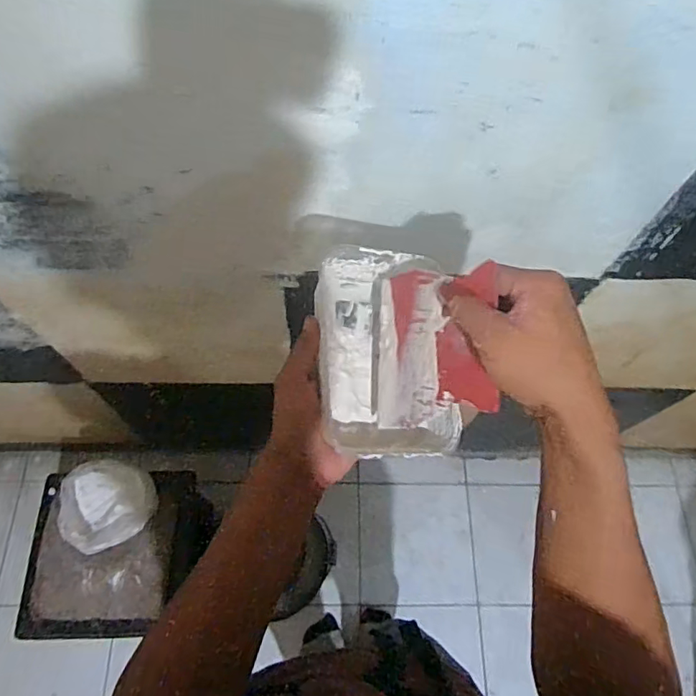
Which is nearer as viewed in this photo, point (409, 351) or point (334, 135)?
point (409, 351)

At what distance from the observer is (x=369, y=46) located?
394 mm

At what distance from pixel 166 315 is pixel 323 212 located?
13.65 inches

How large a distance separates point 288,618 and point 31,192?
3.721 feet

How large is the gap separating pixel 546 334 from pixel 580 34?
223 mm

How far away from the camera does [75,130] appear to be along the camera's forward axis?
0.460m

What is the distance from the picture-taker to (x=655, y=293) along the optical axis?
30.38 inches

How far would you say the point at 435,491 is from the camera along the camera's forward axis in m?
1.438

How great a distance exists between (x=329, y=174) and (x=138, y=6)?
20.6cm

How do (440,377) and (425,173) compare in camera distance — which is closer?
(440,377)

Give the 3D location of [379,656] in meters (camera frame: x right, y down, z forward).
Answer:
(0.031, 0.303, 0.528)

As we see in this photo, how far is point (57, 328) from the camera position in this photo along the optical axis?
0.796 metres

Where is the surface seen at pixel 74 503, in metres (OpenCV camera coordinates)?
(-0.485, 0.275, 0.953)

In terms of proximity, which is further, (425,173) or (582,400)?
(425,173)

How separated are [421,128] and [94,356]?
68.7 centimetres

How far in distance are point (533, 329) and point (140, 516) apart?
0.874 metres

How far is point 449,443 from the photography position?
433mm

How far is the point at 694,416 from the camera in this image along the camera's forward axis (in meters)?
1.697

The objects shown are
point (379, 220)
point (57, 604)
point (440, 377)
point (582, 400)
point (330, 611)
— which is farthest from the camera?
point (330, 611)

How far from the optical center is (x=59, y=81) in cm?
42.2

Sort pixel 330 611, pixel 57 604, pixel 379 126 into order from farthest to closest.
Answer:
1. pixel 330 611
2. pixel 57 604
3. pixel 379 126

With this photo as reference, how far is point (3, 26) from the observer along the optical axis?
385 millimetres

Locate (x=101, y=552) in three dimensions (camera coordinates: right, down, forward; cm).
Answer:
(-43.4, 35.9, 94.7)
